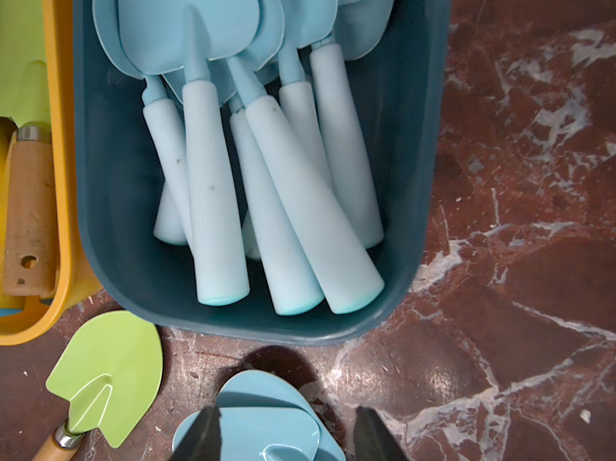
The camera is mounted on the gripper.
To find the white handle @ (341, 130) in the image after spotting the light wooden handle @ (30, 265), should I look right or left?
Right.

Sliding the white handle @ (341, 130) toward the light wooden handle @ (30, 265)? Push it right or left, as the camera sees it?
Left.

After applying np.flipud to the image, which would appear higher, the light wooden handle @ (30, 265) or the white handle @ (341, 130)?
The light wooden handle.

